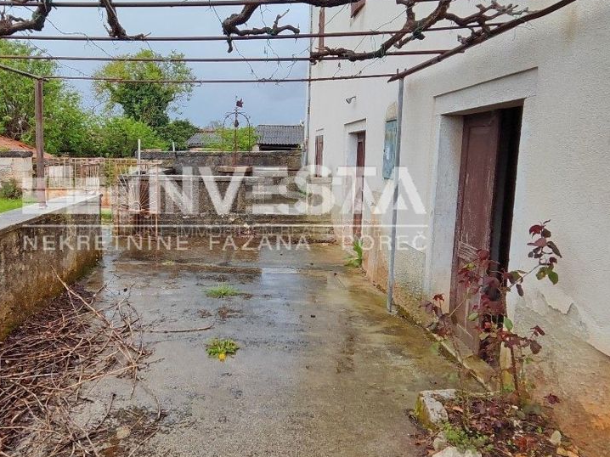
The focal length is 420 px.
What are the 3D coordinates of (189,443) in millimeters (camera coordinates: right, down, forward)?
(-738, 1329, 2558)

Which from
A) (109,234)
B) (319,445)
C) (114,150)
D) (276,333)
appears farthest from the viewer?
(114,150)

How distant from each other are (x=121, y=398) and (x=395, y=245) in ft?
11.3

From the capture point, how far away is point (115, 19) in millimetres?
2508

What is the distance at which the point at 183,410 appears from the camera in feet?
9.46

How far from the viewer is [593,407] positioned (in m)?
2.60

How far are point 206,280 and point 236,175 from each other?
418 centimetres

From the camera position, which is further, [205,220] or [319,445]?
[205,220]

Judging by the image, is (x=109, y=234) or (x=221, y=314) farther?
(x=109, y=234)

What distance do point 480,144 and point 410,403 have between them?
2315mm

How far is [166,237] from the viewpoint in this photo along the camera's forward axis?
348 inches

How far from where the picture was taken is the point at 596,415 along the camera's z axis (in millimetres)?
2588

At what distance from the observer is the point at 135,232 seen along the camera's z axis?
27.5 ft

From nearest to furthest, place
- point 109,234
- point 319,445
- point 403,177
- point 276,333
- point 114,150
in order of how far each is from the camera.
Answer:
point 319,445
point 276,333
point 403,177
point 109,234
point 114,150

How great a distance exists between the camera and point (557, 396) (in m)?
2.87

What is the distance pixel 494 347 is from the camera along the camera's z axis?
3.25 metres

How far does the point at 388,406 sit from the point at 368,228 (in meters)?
3.49

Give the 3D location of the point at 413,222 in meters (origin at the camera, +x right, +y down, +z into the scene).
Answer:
(1.13, -0.08, 4.95)

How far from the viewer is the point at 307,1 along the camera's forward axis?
165 cm

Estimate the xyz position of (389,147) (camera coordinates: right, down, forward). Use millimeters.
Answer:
(995, -1041, 5501)

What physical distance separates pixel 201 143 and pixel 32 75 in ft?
80.4

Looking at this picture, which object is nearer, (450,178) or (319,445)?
(319,445)

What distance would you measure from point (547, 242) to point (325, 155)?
7332 millimetres
